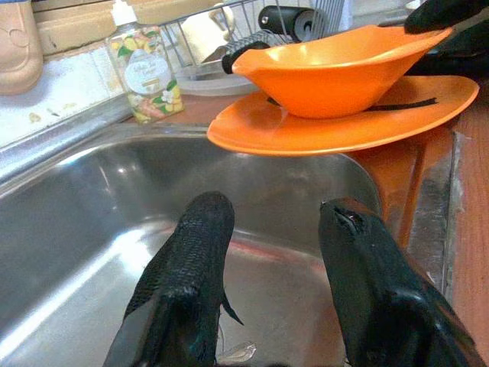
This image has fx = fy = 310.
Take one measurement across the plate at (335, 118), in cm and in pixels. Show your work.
True size ≈ 20.6 cm
Opposite edges: (208, 132), (469, 104)
Size in the image = sqrt((469 - 208)^2 + (132 - 104)^2) = 262 px
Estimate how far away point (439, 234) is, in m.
0.158
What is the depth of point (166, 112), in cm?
45.7
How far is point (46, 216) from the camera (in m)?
0.367
